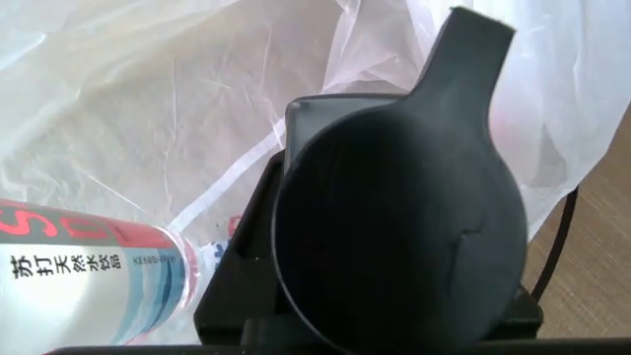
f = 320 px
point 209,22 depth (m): 0.24
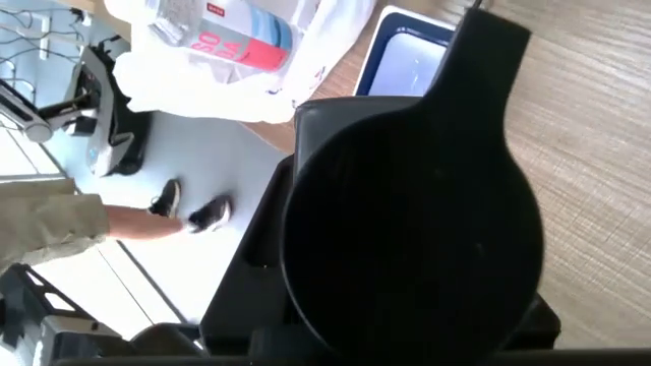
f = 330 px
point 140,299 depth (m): 1.88
